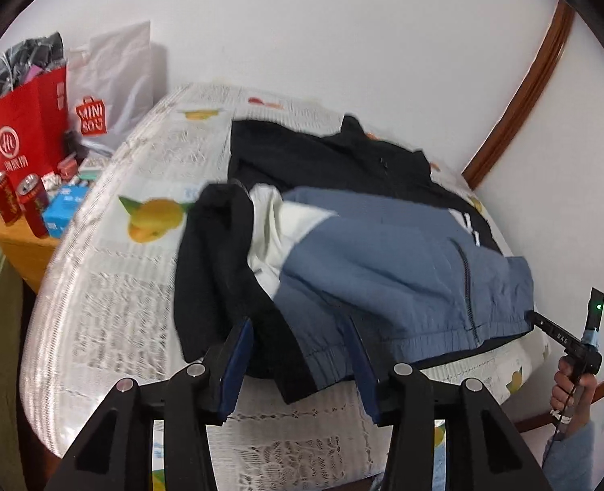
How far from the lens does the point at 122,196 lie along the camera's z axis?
0.201 metres

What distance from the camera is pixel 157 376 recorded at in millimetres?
125

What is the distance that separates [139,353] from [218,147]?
268mm

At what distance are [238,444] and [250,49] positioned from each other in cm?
66.0

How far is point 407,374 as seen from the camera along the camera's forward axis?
0.226 ft

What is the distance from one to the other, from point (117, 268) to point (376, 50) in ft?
2.169

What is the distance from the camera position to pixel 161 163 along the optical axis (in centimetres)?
24.9

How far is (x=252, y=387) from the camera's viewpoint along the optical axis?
14.5 cm

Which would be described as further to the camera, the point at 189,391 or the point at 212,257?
the point at 212,257

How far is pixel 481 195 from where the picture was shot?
2.344 feet

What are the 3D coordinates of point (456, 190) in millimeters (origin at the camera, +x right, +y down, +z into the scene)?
(421, -156, 575)

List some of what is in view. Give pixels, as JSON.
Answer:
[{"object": "red bag", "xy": [24, 127]}, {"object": "white bag", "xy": [109, 95]}]

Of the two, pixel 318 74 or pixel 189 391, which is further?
pixel 318 74

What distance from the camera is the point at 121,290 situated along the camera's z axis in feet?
0.490

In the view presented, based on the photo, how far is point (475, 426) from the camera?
43mm

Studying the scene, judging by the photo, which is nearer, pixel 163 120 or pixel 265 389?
pixel 265 389

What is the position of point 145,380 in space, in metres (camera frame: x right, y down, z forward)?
(-0.101, 0.086, 0.120)

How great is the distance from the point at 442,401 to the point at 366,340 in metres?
0.039
